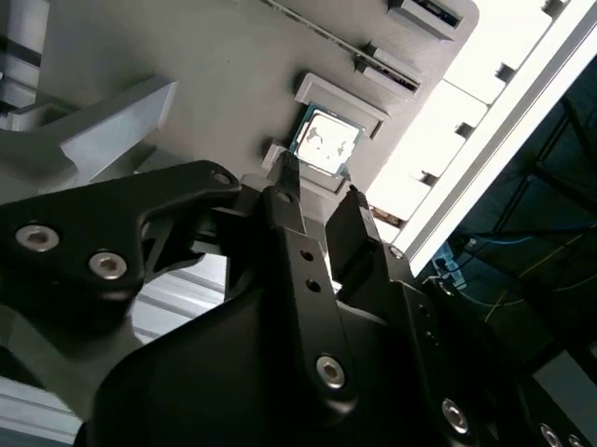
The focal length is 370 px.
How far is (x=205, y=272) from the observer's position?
303 mm

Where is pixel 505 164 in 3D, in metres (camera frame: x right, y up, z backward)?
(0.145, 0.040, -0.255)

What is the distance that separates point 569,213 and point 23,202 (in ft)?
4.811

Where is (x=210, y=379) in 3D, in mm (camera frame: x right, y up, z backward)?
(-15, -26, -61)

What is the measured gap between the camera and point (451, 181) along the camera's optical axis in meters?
0.264

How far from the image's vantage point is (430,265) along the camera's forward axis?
51.90 inches

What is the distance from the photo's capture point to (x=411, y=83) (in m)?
0.201

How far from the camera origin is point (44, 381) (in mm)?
64

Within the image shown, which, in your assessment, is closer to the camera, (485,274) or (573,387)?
(485,274)

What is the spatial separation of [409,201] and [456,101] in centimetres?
7.5

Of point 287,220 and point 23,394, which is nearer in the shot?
point 287,220

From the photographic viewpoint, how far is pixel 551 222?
1210mm

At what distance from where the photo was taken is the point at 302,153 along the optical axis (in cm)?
23.2

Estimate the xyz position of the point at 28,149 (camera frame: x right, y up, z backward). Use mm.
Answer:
(-80, 22, -109)

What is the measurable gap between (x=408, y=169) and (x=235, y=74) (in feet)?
0.434

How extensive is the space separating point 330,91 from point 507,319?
1511 mm

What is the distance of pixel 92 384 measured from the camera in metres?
0.060

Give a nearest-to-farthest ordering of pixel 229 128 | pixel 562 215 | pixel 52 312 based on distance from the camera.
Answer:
pixel 52 312, pixel 229 128, pixel 562 215

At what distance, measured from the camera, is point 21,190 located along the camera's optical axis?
0.347ft

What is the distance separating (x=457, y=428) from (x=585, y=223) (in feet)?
4.840

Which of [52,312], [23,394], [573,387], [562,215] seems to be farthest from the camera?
[573,387]

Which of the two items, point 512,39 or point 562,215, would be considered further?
point 562,215

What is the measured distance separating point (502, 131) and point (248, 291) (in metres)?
0.231
